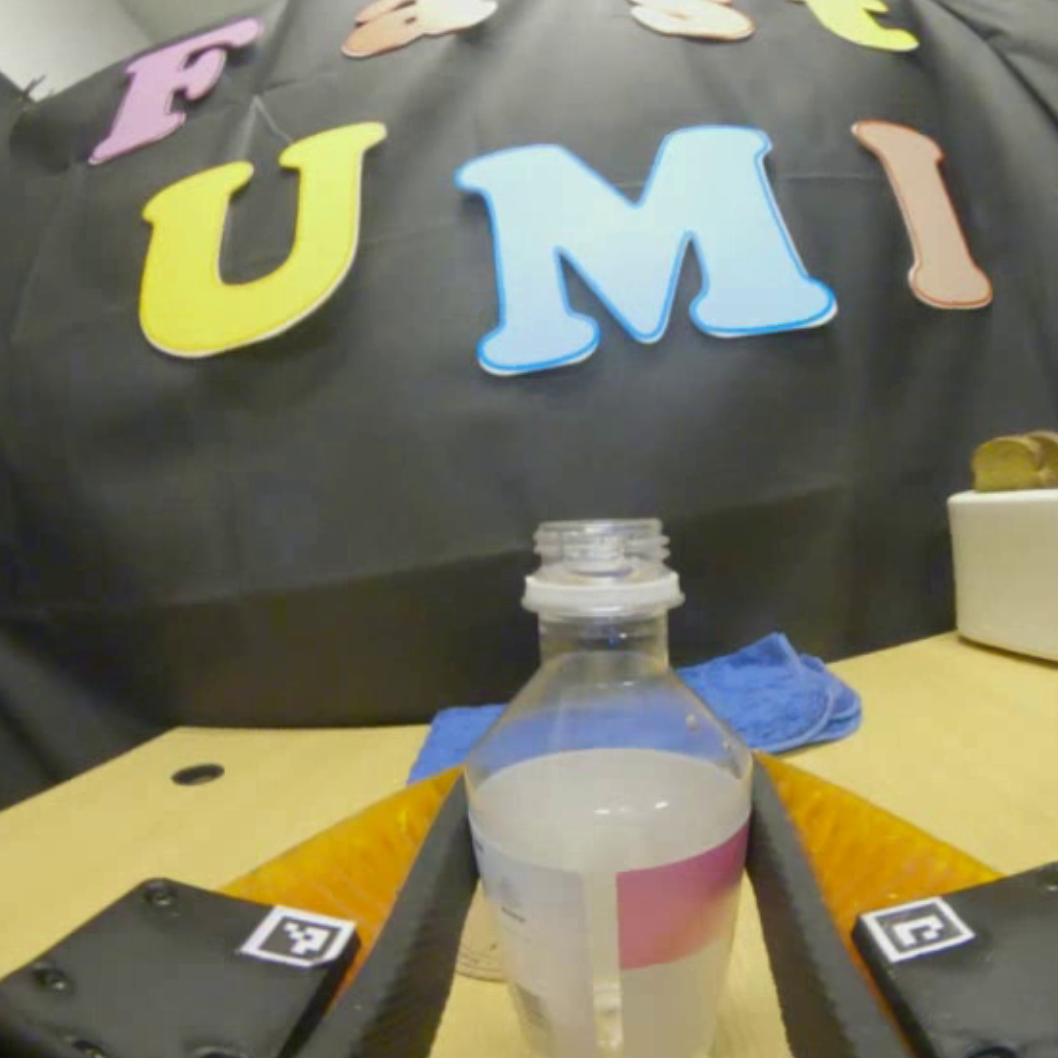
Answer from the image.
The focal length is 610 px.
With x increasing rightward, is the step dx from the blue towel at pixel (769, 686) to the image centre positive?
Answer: no
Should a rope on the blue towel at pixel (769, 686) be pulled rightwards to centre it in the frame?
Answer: no
